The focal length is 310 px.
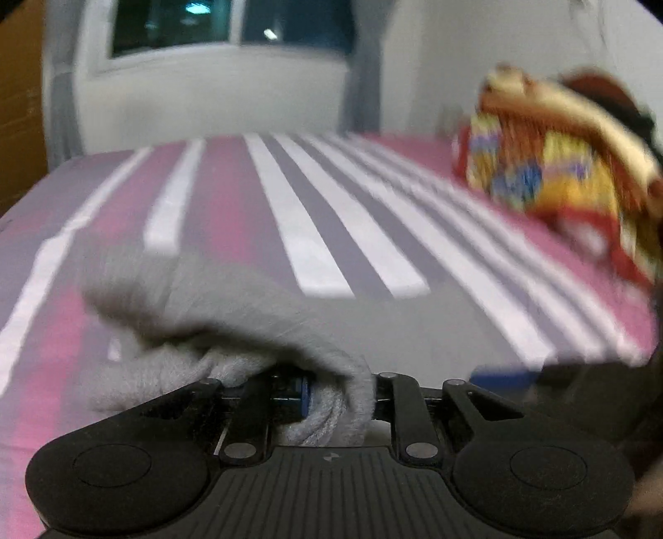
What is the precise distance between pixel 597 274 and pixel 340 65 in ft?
6.038

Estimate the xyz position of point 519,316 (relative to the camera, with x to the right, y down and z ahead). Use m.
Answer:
(0.201, 0.030, 0.289)

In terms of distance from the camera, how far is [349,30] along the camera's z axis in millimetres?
1456

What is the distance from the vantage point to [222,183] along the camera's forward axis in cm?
54.2

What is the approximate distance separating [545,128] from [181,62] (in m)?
1.786

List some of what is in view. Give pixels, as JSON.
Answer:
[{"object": "pants", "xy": [231, 314]}, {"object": "window", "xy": [231, 25]}]

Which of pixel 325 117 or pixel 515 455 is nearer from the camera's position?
pixel 515 455

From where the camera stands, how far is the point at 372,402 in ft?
0.338

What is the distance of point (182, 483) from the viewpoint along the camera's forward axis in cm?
4.7

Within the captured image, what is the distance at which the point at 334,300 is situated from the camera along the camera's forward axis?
29.5 cm

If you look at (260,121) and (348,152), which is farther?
(260,121)

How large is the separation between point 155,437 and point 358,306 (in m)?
0.239

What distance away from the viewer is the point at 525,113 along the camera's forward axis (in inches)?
24.10

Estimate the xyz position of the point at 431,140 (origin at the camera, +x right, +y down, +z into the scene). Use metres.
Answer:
(0.401, -0.596, 1.105)

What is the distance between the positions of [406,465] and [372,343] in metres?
0.187

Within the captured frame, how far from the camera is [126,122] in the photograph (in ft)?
4.333

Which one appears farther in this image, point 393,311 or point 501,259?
point 501,259

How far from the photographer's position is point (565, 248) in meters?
0.454
